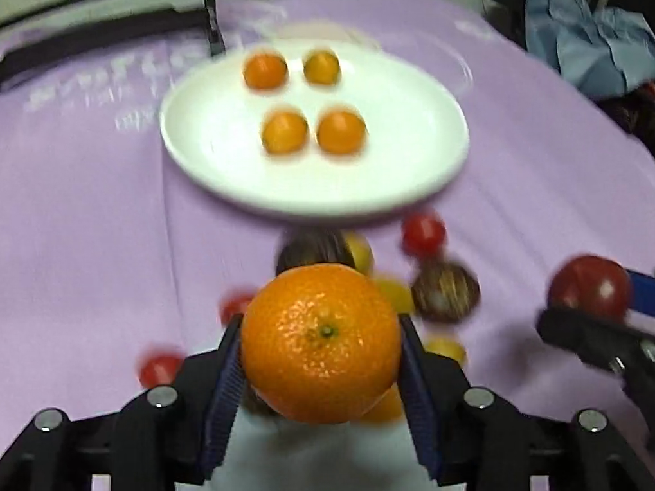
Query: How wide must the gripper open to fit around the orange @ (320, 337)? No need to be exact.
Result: 4 centimetres
